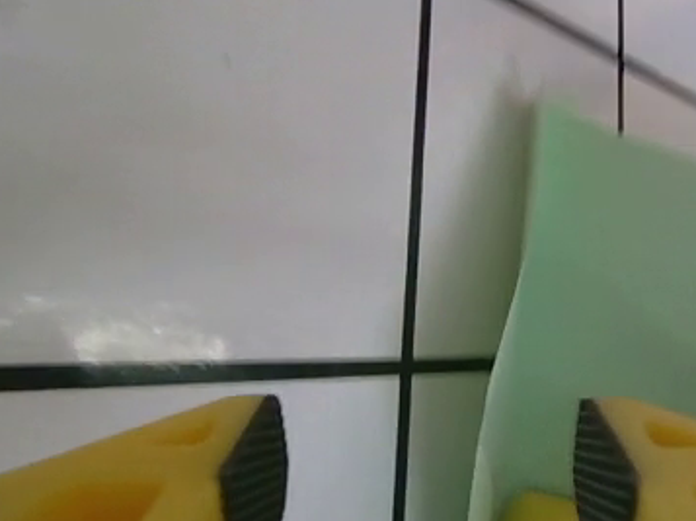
Question: Is the paper plane seen at (657,283) on the left or right of the gripper as seen in the photo?
Answer: right

Question: Give the along-axis distance from the fingertip plane to the paper plane seen at (657,283). (Unit: cm)
Answer: 9.9 centimetres

